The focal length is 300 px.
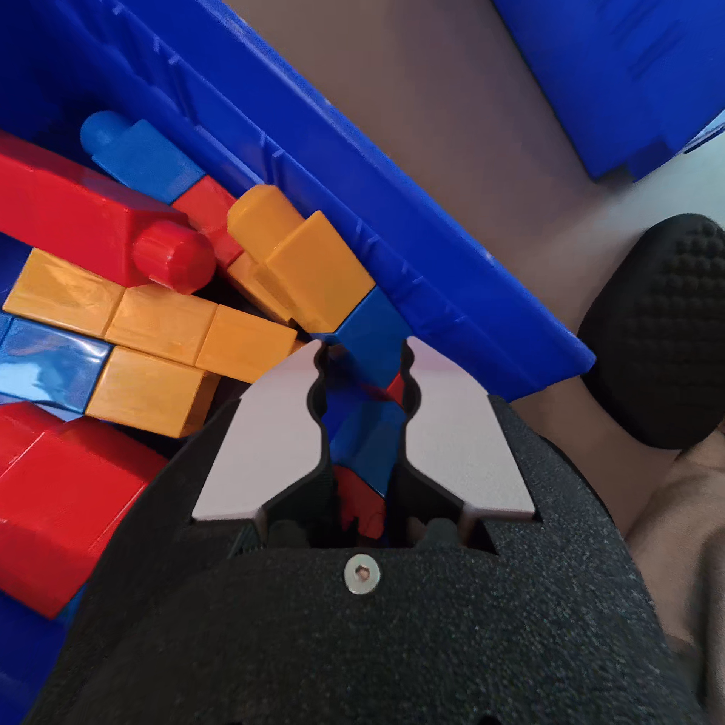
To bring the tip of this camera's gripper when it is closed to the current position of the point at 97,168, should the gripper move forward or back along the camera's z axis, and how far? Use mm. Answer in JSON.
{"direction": "forward", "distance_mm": 20}

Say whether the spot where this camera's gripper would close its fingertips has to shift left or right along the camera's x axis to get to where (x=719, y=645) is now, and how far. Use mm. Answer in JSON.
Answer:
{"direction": "right", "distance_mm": 190}

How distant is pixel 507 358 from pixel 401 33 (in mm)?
256

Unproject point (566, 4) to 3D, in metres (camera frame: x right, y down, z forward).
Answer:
(0.133, -0.232, 0.198)

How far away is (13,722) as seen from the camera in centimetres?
9.1

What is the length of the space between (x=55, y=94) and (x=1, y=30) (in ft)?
0.105

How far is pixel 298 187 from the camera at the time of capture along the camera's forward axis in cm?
12.2

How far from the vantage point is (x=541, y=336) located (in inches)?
4.22

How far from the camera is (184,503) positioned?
0.213 feet

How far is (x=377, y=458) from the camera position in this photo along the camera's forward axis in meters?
0.149

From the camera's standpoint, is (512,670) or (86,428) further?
(86,428)

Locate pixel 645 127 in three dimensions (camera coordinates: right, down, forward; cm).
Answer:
(18.1, -15.0, 19.5)

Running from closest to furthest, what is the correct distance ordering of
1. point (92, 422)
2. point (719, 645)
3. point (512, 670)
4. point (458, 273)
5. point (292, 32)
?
1. point (512, 670)
2. point (458, 273)
3. point (92, 422)
4. point (719, 645)
5. point (292, 32)

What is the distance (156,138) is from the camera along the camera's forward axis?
5.69 inches

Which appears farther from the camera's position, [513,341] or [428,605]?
[513,341]

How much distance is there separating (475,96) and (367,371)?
0.237m

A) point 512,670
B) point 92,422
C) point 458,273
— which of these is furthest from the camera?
point 92,422

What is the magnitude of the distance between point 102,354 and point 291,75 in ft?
0.418

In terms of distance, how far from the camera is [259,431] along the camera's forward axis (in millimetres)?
82

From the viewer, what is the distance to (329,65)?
0.675ft

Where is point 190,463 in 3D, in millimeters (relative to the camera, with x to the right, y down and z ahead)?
(-41, 24, 73)

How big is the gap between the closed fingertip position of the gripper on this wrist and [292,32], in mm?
223

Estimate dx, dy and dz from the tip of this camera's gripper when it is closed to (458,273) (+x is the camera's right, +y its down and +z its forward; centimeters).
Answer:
(3.4, -2.3, -3.7)

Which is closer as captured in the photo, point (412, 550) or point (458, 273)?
point (412, 550)

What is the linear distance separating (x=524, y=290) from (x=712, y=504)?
23.7 centimetres

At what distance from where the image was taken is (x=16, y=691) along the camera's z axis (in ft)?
0.306

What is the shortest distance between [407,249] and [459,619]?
0.105m
